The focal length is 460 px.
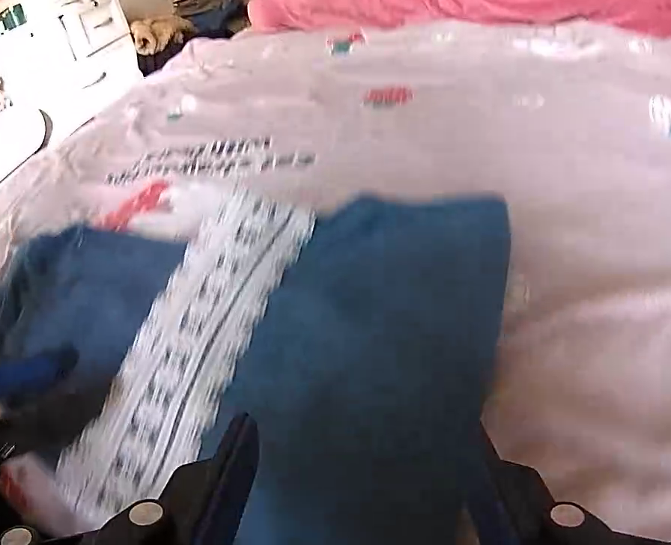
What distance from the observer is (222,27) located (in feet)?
6.740

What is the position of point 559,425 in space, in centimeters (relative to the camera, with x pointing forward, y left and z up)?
(15.7, -8.8, -5.9)

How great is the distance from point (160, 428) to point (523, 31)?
691 mm

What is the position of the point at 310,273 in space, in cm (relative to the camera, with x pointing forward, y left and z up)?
(24.4, 1.3, -0.1)

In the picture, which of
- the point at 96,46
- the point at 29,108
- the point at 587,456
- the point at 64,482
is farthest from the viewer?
the point at 96,46

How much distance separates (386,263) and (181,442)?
0.137 metres

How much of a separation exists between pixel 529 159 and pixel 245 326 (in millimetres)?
247

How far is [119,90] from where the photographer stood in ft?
4.956

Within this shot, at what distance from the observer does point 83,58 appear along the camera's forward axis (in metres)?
1.357

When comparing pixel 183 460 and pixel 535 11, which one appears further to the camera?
pixel 535 11

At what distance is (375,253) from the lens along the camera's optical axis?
25.2cm

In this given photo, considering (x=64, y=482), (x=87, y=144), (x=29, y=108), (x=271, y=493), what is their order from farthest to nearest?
(x=29, y=108) > (x=87, y=144) > (x=64, y=482) > (x=271, y=493)

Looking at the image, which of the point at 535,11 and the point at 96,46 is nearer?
the point at 535,11

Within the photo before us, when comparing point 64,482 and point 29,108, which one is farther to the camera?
point 29,108

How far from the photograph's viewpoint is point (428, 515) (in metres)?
0.143

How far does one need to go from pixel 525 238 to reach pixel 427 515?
0.176 metres

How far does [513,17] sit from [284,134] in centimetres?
54.3

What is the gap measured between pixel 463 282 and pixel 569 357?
0.210 feet

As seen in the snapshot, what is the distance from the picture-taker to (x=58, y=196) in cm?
50.2

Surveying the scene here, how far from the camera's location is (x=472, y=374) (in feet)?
0.586

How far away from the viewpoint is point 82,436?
0.204 metres

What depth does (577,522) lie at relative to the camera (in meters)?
0.066

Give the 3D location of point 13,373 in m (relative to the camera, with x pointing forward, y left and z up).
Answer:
(0.200, 0.176, -0.050)
